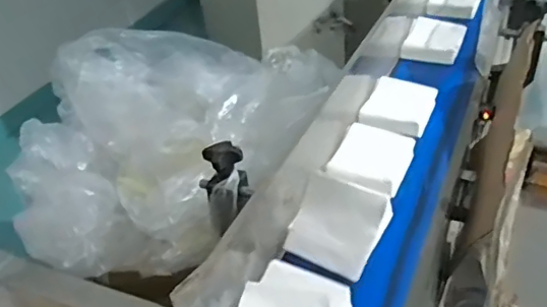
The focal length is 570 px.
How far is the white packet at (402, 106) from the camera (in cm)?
86.6
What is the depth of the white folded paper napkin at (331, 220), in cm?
62.6
